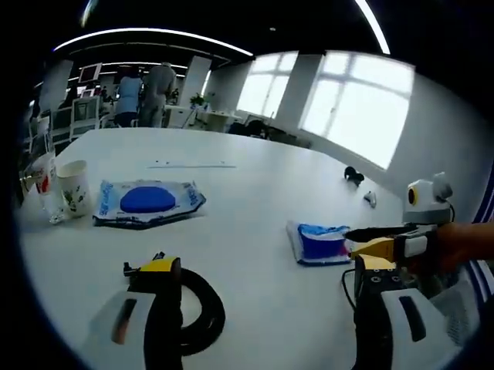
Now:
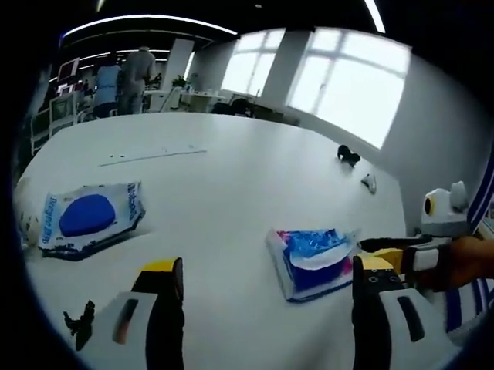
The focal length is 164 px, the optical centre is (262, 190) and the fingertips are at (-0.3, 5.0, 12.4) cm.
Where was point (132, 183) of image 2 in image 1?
[187, 183]
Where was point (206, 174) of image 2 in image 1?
[240, 184]
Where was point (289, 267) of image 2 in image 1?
[301, 237]
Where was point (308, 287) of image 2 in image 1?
[314, 257]
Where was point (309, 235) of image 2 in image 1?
[317, 227]
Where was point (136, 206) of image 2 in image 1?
[197, 197]
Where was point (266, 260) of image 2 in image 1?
[285, 239]
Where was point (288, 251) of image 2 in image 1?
[300, 228]
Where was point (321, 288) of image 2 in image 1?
[323, 259]
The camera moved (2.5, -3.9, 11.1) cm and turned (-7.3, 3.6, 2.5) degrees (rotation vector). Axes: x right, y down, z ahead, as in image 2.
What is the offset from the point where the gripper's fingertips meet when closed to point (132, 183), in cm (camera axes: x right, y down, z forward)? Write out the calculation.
Same point in image 1: (187, 183)
Lens distortion: too large to triangulate
Depth by eye ≈ 20.5 cm
Right of the camera ≈ -21.3 cm
Down from the camera ≈ -1.1 cm
From the fingertips = (right, down, depth) - fingertips = (-21.3, -1.1, 20.5) - (-0.3, 5.0, 12.4) = (-21.0, -6.1, 8.1) cm
Would closing now pinch that exact spot? no
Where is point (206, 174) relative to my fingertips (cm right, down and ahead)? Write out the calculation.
Same point in image 1: (240, 184)
Lens distortion: too large to triangulate
Depth by eye ≈ 32.7 cm
Right of the camera ≈ -11.7 cm
Down from the camera ≈ -3.3 cm
From the fingertips = (right, down, depth) - fingertips = (-11.7, -3.3, 32.7) - (-0.3, 5.0, 12.4) = (-11.4, -8.3, 20.3) cm
Would closing now pinch that exact spot? no
